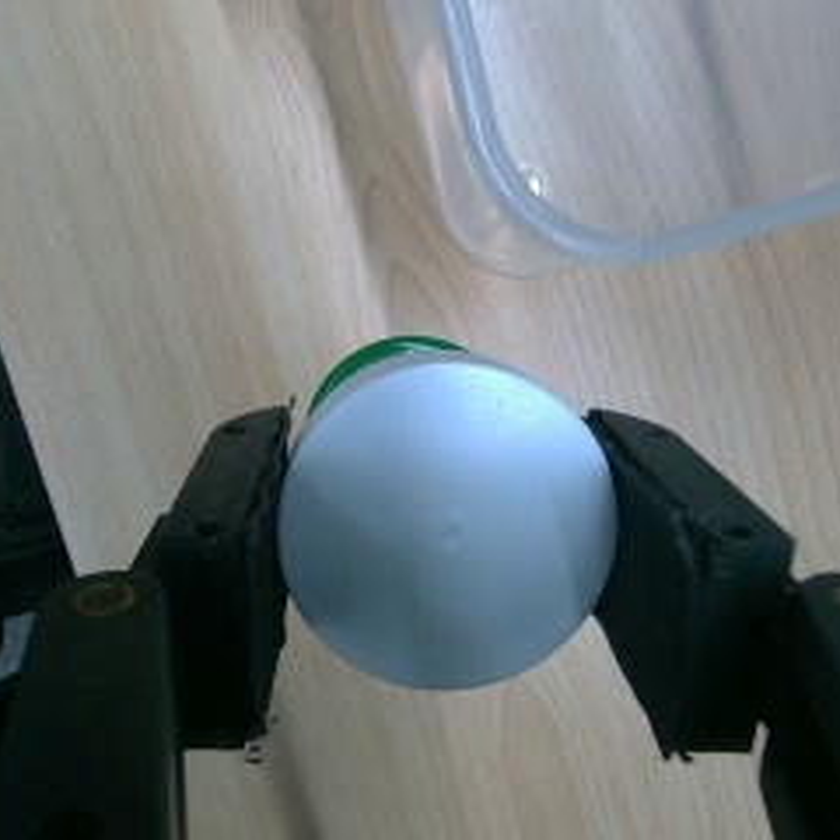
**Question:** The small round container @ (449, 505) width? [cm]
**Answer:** 3.7cm.

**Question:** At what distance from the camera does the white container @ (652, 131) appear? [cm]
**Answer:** 25.0cm.

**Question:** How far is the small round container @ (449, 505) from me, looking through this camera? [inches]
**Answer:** 3.3in.

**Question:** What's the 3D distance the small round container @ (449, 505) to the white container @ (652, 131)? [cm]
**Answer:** 21.4cm.

